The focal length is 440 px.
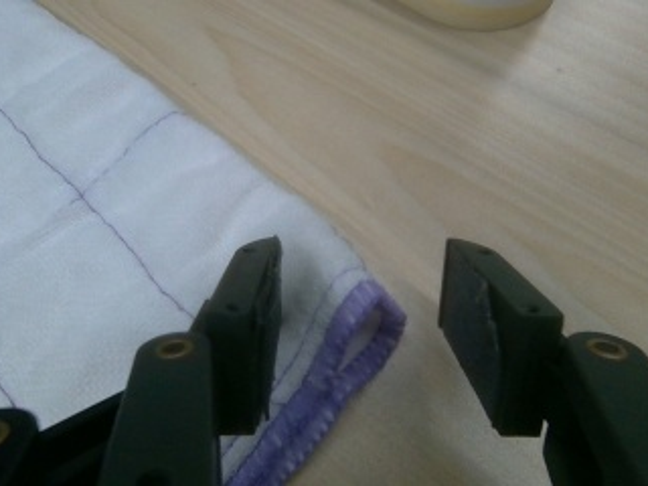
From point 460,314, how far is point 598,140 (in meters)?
0.093

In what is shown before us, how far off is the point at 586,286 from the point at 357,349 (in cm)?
6.6

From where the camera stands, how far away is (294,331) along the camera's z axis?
9.1 cm

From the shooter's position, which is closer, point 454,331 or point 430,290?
point 454,331

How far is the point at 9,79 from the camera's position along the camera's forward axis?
16.0 cm

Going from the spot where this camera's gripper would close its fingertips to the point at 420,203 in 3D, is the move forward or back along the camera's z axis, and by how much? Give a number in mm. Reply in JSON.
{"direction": "forward", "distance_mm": 21}

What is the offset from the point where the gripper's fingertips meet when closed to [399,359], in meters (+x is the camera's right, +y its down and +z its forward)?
(0.012, 0.024, 0.002)

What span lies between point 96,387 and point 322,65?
0.125 metres

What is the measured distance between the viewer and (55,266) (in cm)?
12.8

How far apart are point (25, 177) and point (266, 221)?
94mm

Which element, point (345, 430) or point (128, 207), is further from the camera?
point (128, 207)

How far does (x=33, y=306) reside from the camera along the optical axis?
0.404ft

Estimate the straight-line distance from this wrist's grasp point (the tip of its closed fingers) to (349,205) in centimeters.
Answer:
2.8

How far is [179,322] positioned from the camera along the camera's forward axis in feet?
0.319

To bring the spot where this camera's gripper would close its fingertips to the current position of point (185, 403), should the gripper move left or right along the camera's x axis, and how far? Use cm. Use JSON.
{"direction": "left", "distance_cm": 2.5}

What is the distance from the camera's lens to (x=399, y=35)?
0.538 ft

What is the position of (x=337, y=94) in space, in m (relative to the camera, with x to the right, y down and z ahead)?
(0.005, -0.052, 0.153)

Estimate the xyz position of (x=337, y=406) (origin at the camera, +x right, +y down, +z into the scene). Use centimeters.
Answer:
(0.3, 3.9, 10.7)

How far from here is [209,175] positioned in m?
0.134

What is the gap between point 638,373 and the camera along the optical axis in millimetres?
61

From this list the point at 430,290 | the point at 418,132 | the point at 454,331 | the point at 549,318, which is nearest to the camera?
the point at 549,318

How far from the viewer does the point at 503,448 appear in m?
0.105

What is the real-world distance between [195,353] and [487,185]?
0.105m

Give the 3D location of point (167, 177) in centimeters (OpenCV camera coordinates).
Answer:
(-4.9, -2.0, 13.6)

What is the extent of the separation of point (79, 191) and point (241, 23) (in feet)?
0.288

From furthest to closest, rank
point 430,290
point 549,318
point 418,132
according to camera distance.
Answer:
point 418,132
point 430,290
point 549,318

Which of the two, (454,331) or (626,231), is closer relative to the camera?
(454,331)
